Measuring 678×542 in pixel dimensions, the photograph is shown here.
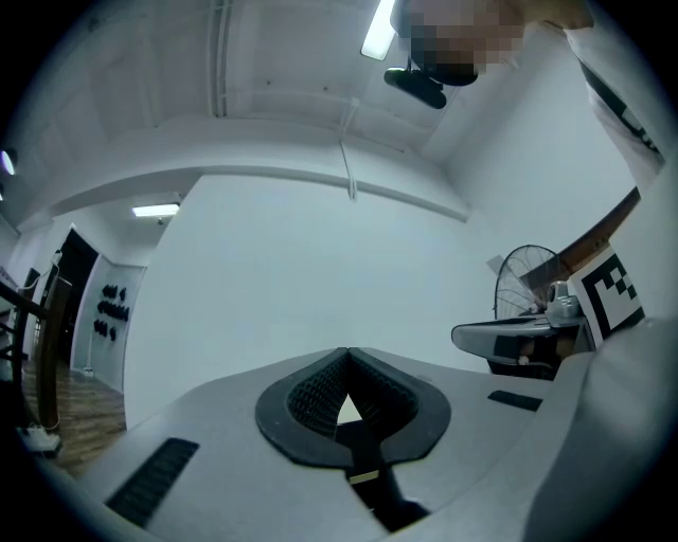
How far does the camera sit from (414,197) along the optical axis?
1095 mm

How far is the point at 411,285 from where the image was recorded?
0.752m

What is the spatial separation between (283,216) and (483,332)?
840mm

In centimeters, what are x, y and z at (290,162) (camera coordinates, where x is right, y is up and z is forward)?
(-34.7, 70.9, 92.2)

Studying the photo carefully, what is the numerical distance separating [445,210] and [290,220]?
47.91 inches

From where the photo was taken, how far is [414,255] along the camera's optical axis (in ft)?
2.813

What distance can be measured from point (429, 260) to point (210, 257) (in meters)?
1.104

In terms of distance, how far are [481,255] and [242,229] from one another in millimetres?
1644

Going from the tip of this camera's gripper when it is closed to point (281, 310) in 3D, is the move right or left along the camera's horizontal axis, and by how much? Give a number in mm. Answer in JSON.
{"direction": "left", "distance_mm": 232}

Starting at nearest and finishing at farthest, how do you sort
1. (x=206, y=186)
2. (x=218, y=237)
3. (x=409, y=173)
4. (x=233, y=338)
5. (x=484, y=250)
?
(x=233, y=338) < (x=218, y=237) < (x=206, y=186) < (x=484, y=250) < (x=409, y=173)

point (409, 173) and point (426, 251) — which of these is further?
point (409, 173)

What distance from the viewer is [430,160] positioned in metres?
1.609

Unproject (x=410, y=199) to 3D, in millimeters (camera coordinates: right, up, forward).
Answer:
(514, 530, 1111)

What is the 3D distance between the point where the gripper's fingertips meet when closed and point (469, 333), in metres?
0.120

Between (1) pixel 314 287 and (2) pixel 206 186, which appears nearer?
(1) pixel 314 287

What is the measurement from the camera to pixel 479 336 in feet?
0.390

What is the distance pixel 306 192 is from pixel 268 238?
1.336ft

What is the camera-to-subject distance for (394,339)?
60.2cm

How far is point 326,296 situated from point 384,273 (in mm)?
300

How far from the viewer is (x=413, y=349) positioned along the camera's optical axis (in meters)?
0.593

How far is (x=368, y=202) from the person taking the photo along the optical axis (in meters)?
0.986

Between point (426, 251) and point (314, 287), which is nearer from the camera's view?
point (314, 287)

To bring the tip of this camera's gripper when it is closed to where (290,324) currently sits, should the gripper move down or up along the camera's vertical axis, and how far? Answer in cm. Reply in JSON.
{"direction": "down", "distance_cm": 14.5}

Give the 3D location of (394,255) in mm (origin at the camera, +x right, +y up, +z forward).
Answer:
(273, 70, 820)

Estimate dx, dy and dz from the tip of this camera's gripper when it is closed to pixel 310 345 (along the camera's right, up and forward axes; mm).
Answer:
(-119, -215, 410)

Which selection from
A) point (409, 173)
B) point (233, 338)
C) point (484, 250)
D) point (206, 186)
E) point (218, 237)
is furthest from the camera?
point (409, 173)

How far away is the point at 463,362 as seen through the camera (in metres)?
0.595
